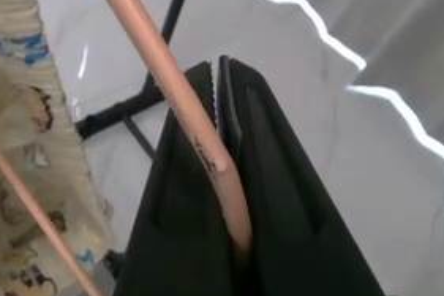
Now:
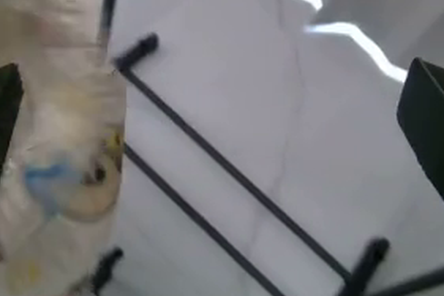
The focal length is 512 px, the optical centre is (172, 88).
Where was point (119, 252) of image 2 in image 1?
hidden
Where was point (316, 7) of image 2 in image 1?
[360, 68]
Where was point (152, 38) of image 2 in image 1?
[206, 65]
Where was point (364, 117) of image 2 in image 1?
[393, 180]
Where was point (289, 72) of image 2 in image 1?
[326, 124]
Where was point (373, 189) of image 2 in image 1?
[393, 249]
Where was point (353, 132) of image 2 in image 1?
[380, 191]
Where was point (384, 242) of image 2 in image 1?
out of view
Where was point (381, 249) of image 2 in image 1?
out of view
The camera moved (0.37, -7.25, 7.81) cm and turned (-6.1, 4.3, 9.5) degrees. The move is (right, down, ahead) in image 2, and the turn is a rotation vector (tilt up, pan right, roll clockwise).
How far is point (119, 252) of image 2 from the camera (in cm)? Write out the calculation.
In image 1: hidden, so can't triangulate
Depth by eye ≈ 102.1 cm
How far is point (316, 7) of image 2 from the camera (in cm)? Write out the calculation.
In image 1: (360, 68)
Lens distortion: small
Corrected for the turn = (360, 68) rotated by (6.1, -4.3, -9.5) degrees = (309, -13)
Disparity in y = -13 - 7 = -20 px
Pixels from centre = -13 - 88 = -101 px
Depth = (focal length × move down - pixels from centre × move ahead) / disparity = (512 × (-7.25) - (-101) × 7.81) / (-20) = (-3712 - (-788.81)) / (-20) = -2923.19 / (-20) = 146.2 cm
